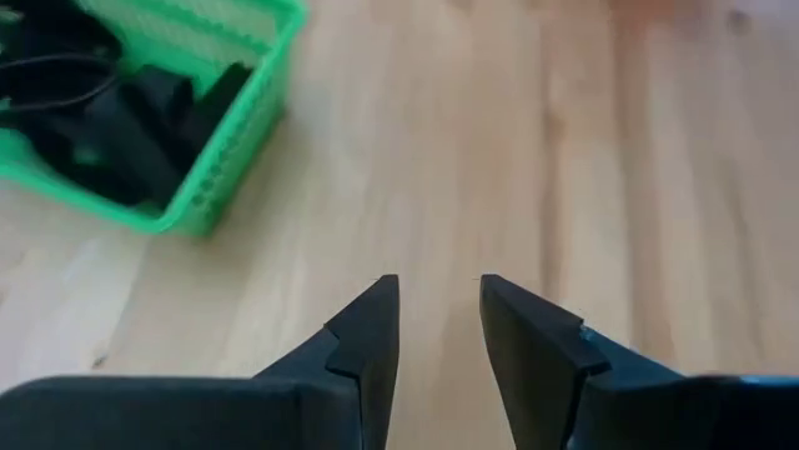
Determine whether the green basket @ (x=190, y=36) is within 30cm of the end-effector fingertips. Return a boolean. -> True
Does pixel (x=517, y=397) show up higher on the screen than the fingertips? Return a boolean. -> False
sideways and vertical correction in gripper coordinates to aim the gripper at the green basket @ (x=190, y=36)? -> 11.5cm left; 7.7cm up
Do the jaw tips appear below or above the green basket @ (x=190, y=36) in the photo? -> Below
